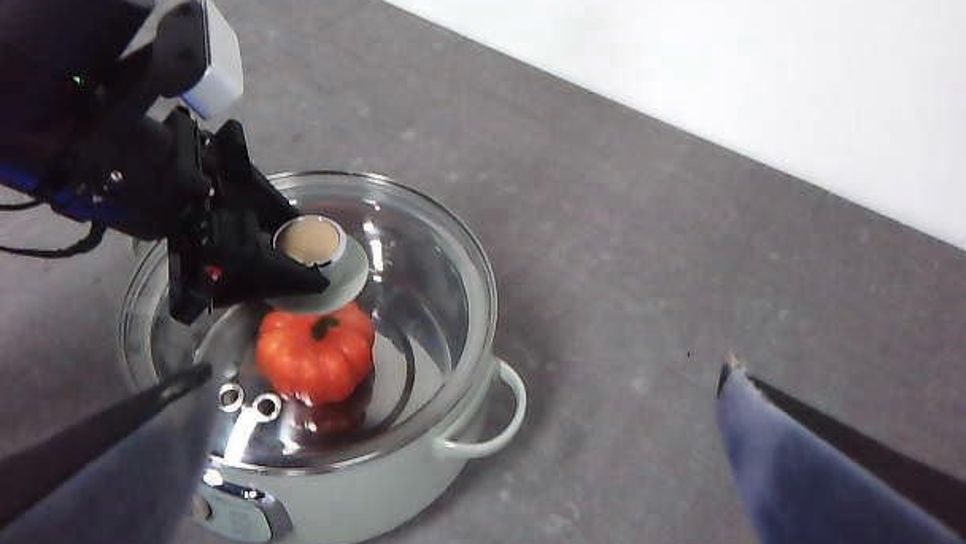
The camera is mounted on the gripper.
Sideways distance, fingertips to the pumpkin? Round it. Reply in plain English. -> It's 0.10 m left.
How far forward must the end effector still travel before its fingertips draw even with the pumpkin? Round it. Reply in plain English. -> 0.30 m more.
